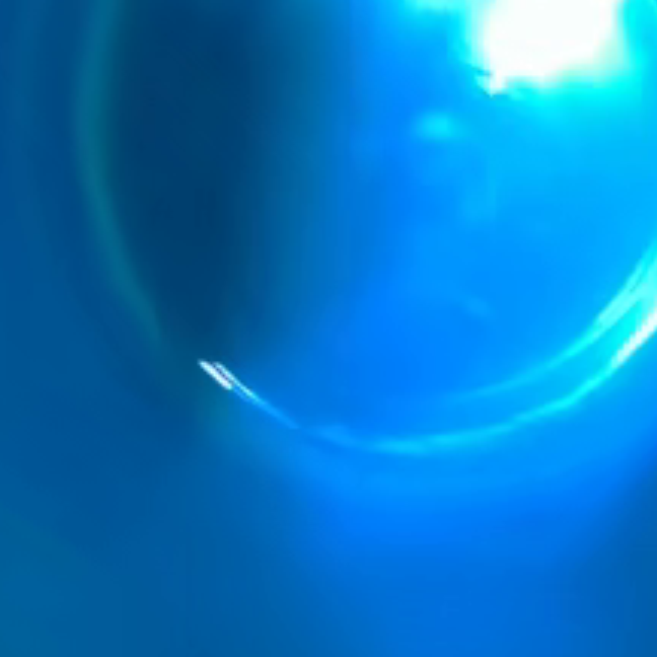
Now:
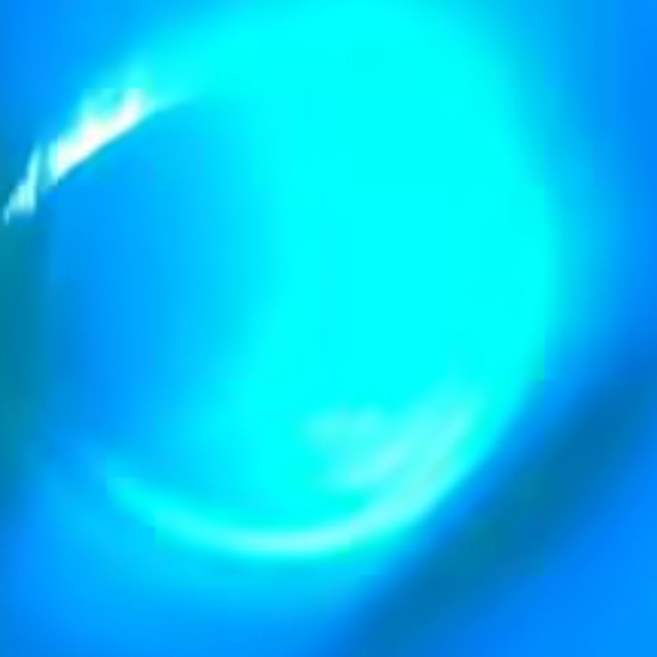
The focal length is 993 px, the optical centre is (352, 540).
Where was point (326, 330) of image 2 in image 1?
out of view
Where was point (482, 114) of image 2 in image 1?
out of view
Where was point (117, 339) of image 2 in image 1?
out of view
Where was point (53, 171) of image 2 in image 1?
out of view
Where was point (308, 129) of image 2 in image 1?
out of view
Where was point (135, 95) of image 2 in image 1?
out of view
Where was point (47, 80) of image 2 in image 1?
out of view
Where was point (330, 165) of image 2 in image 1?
out of view
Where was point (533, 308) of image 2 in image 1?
out of view
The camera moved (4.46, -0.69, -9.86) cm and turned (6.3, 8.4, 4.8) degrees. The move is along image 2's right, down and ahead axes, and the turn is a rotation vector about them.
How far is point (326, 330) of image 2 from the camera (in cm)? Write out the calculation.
In image 1: out of view, so can't triangulate
Estimated depth ≈ 19.5 cm
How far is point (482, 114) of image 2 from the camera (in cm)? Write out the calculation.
In image 1: out of view, so can't triangulate
Estimated depth ≈ 18.8 cm
